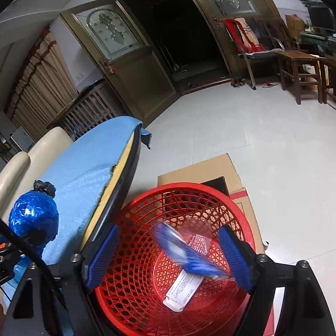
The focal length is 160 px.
Q1. quick check: the white labelled tube @ (182, 286) or the surface at (172, 224) closer to cam?
A1. The white labelled tube @ (182, 286).

Q2. depth from camera for the basket @ (190, 186)
A2. 245 mm.

Q3. Estimate the distance that separates the white labelled tube @ (182, 286) and the basket @ (190, 186).
A3. 184 mm.

Q4. Which lies at the greater depth: the surface at (221, 178) or the surface at (99, 89)?
A4. The surface at (99, 89).

Q5. Does the surface at (126, 102) lie farther from the camera than the surface at (37, 228)? Return a boolean.
A5. True

Q6. From this vantage point, how far off is the surface at (170, 312)?
A6. 189 mm.

Q7. Depth of the surface at (269, 119) from the viewer?
A7. 1118 mm.

